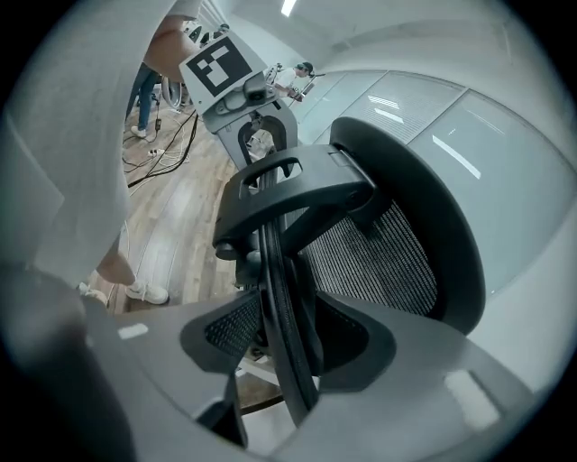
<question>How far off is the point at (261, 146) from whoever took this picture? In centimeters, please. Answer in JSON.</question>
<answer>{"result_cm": 318.4}</answer>
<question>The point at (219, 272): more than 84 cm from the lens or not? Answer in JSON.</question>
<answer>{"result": true}</answer>
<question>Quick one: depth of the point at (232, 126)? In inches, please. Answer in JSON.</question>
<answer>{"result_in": 6.2}</answer>
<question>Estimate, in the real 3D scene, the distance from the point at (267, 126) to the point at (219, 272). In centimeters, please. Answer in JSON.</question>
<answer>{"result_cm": 120.2}</answer>
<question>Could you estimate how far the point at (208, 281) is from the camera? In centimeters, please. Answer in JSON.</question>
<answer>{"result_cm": 97.9}</answer>
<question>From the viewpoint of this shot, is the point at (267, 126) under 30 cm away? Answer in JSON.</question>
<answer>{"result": true}</answer>
